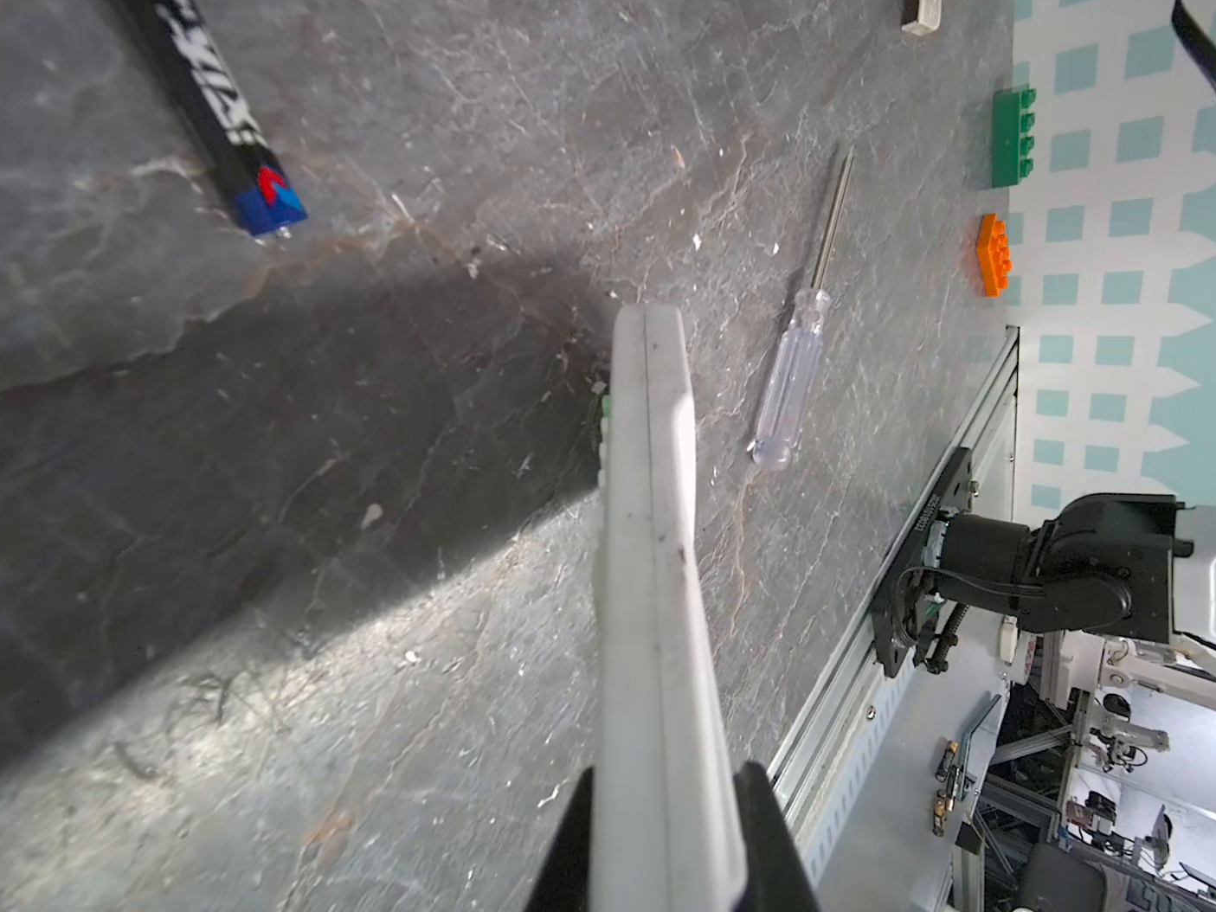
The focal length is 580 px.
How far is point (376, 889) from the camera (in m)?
0.139
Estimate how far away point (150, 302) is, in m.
0.096
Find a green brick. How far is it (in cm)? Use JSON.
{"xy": [1013, 138], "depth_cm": 45.9}
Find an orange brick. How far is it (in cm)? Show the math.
Position in the image: (993, 254)
Endpoints: (987, 214), (999, 297)
Size in pixels = sqrt((999 - 987)**2 + (297 - 214)**2) = 84 px
True size ~ 6.8 cm
Distance from the camera = focal length * true size / size in pixels = 580 * 6.8 / 84 = 47.0 cm
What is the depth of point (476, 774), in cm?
15.7
